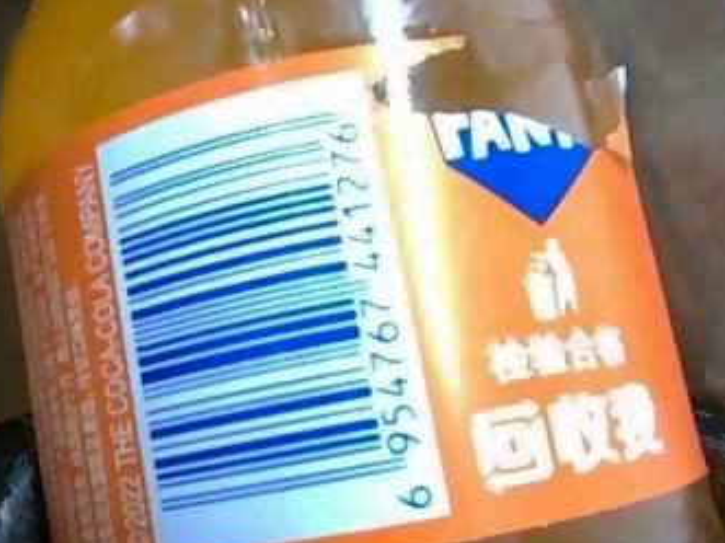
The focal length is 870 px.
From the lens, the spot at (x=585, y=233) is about 7 centimeters away.
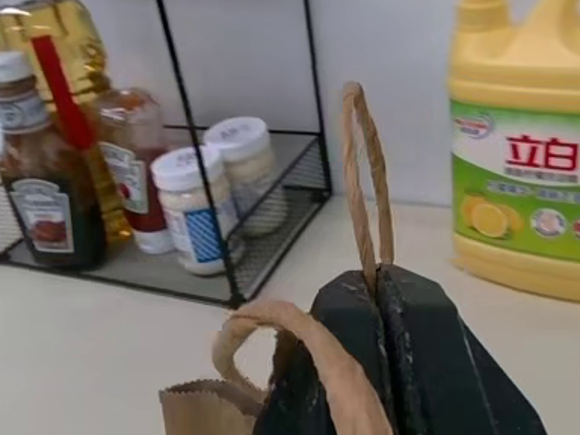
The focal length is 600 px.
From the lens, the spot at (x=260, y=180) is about 55 centimeters away.
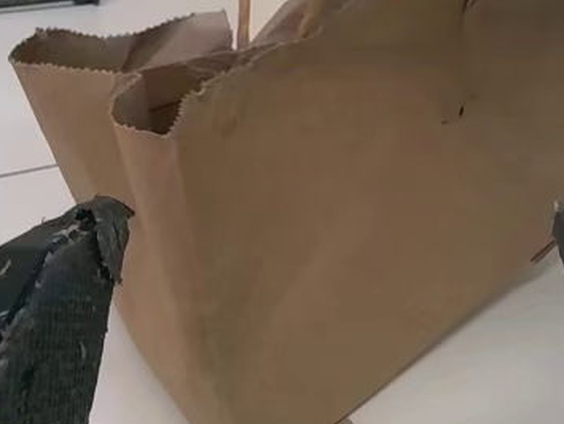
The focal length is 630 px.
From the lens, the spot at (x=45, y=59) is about 15 centimeters away.
